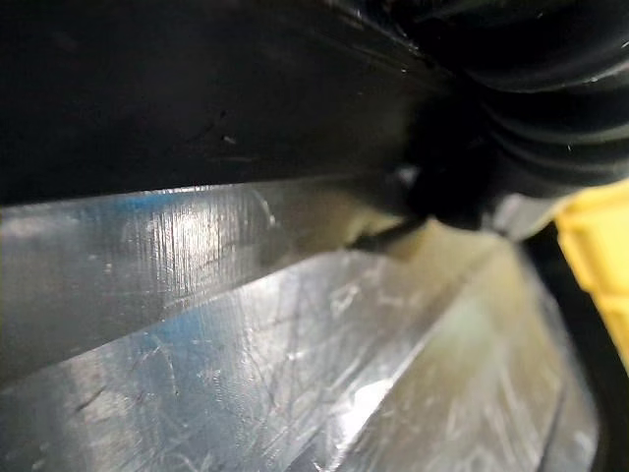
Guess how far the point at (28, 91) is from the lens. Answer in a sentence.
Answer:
The range from the camera to the point at (28, 91) is 43 millimetres.
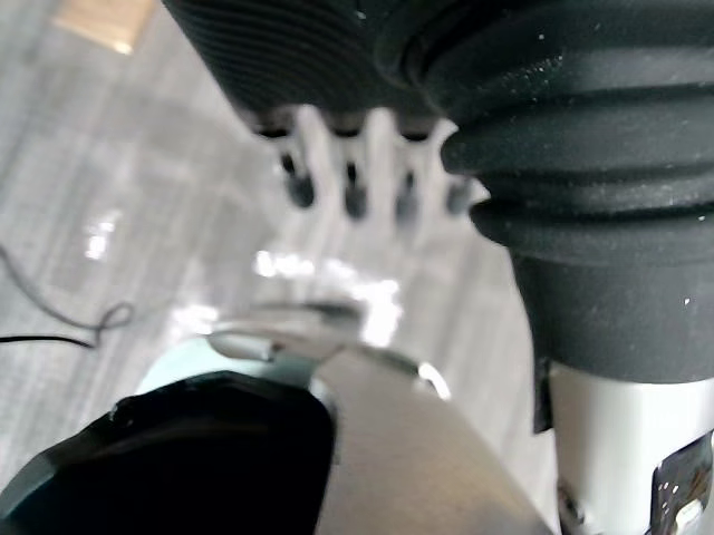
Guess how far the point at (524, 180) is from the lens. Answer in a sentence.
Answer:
The range from the camera to the point at (524, 180) is 59 millimetres.
